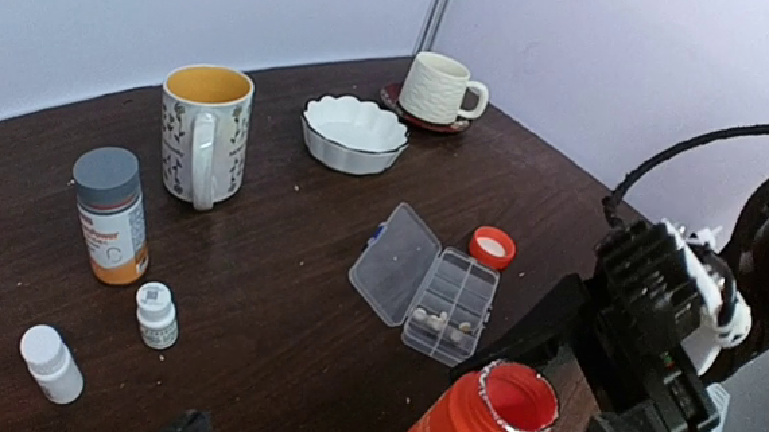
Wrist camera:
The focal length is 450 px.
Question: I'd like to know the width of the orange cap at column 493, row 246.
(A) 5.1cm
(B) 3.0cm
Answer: A

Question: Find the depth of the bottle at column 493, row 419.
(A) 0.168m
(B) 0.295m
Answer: A

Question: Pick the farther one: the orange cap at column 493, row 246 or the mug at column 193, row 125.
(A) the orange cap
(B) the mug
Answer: A

